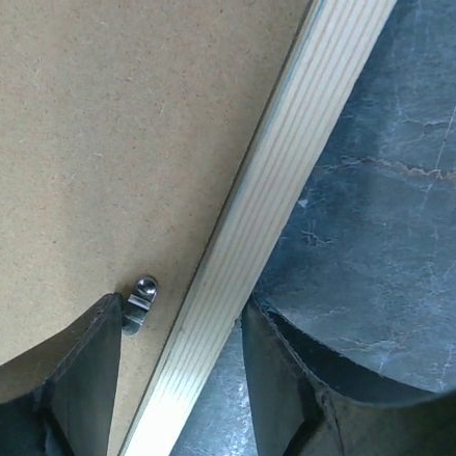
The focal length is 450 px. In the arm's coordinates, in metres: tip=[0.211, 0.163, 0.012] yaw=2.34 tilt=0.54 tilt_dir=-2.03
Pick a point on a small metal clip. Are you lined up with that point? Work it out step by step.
Small metal clip: pixel (140, 300)
Going straight down, the gripper lands at: (181, 300)
Error right in the image: about -0.014 m
Error up in the image: about -0.002 m
Image right, in the arm's axes = (cos(yaw), sin(yaw)) = (cos(2.34), sin(2.34)) = (-0.696, 0.718)
Image up, in the arm's axes = (-sin(yaw), cos(yaw)) = (-0.718, -0.696)
Move = error right * image right + error up * image up = -0.014 * (-0.696, 0.718) + (-0.002) * (-0.718, -0.696) = (0.011, -0.009) m
Target = tip + move = (0.211, 0.163) + (0.011, -0.009) = (0.222, 0.154) m
Distance to move = sqrt(0.011^2 + (-0.009)^2) = 0.014 m
Lined up (within 0.02 m)? 0.014 < 0.02, so yes
